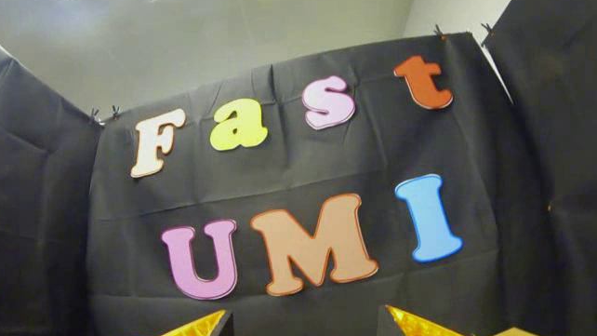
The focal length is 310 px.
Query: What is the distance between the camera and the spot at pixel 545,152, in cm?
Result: Around 91.9 centimetres.
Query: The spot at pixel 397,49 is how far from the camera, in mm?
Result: About 1263 millimetres from the camera.
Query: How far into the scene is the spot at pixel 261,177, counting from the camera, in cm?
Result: Approximately 108.2 centimetres.
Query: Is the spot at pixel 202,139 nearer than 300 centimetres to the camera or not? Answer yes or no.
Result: yes
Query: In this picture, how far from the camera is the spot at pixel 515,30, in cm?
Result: Around 100.2 centimetres.
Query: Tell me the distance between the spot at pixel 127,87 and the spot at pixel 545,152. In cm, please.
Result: I get 309.0 centimetres.
